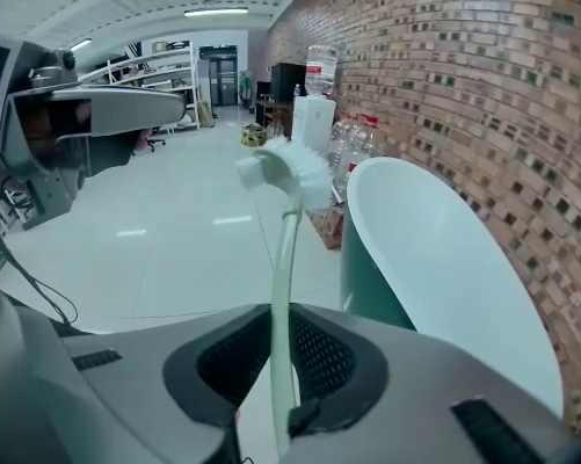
* **the surface at (224, 260) vs the surface at (435, 290) farther:** the surface at (224, 260)
* **the surface at (389, 122) distance from lens:** 92.8 cm
* **the surface at (307, 220) distance from viewpoint:** 138.4 cm
* **depth reading for the surface at (172, 200):** 143.4 cm
* **range the surface at (367, 181) to the surface at (307, 220):** 82.8 cm
* **the surface at (367, 181) distance to camera:** 57.1 cm
* **distance camera to the surface at (413, 94):** 69.7 cm
